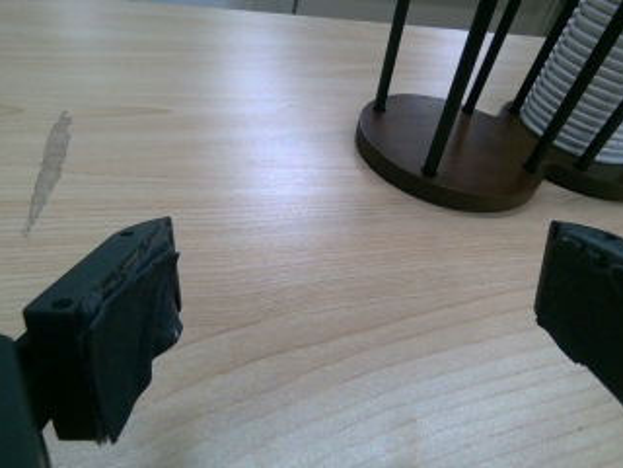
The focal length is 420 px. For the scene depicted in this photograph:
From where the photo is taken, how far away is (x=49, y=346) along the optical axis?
0.06 meters

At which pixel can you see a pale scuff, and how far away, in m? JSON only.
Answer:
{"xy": [49, 170], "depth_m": 0.183}

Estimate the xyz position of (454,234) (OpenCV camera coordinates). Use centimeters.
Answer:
(6.6, 0.0, 19.5)

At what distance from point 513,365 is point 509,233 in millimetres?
77

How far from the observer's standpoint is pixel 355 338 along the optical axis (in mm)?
144

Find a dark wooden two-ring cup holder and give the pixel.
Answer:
(470,158)

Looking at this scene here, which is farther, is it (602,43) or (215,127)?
(215,127)

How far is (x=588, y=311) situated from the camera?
0.271ft

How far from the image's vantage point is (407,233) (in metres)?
0.19

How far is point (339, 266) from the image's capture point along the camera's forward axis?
6.62 inches

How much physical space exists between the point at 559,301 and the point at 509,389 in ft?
0.20

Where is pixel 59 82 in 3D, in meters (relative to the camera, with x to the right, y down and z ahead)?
(-0.143, -0.086, 0.239)

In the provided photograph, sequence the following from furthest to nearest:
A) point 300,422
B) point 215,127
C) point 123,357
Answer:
point 215,127 → point 300,422 → point 123,357

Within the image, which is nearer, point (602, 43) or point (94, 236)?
point (94, 236)

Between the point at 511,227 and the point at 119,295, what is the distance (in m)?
0.19

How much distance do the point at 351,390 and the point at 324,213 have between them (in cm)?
8.4

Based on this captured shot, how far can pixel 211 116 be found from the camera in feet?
0.78

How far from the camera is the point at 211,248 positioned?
0.538ft

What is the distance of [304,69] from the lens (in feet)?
1.02
